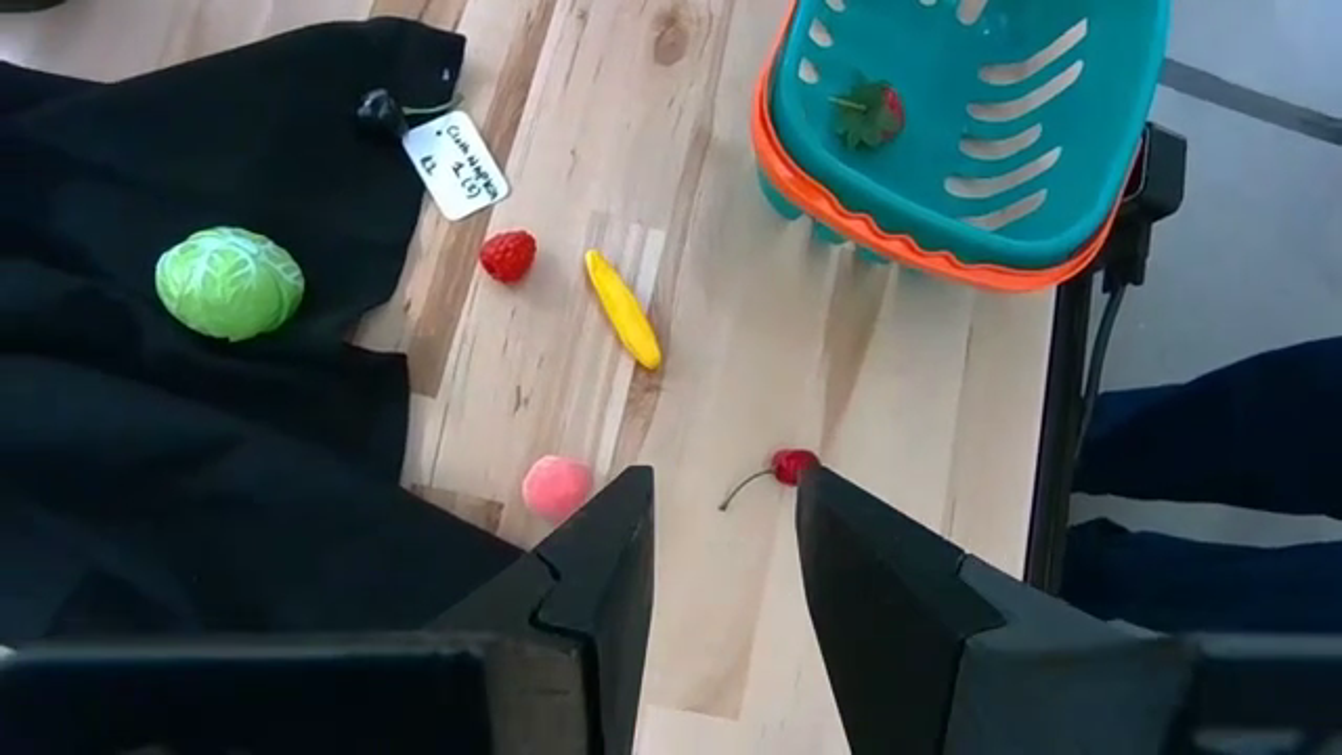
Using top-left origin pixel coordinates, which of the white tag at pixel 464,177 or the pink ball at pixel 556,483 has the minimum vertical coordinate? the white tag
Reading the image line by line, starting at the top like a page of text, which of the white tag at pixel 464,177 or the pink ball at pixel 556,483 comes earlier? the white tag
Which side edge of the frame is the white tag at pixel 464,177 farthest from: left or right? right
